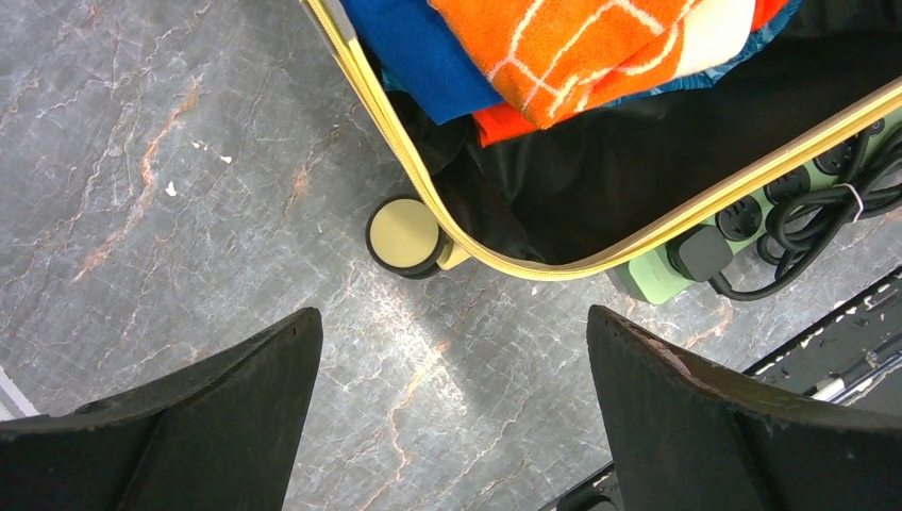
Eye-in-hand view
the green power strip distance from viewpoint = 34.7 cm.
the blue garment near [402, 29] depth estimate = 27.0 cm.
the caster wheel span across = 5.3 cm.
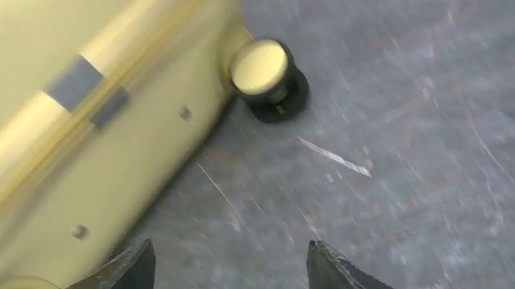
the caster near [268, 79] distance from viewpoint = 32.7 cm.
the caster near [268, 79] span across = 4.8 cm.
